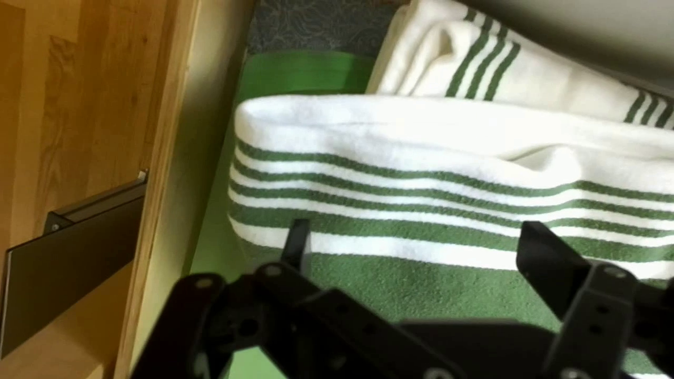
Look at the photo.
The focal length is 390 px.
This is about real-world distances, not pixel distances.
Pixel 472,79 and pixel 587,84 are 7 centimeters apart.
Pixel 381,89 and pixel 73,331 are 30 centimeters apart.
Pixel 619,32 and pixel 625,128 are 6 centimeters apart.
Pixel 587,84 is at a depth of 23 centimeters.
From the viewpoint, pixel 73,331 is farther than pixel 478,360 by approximately 22 centimeters.
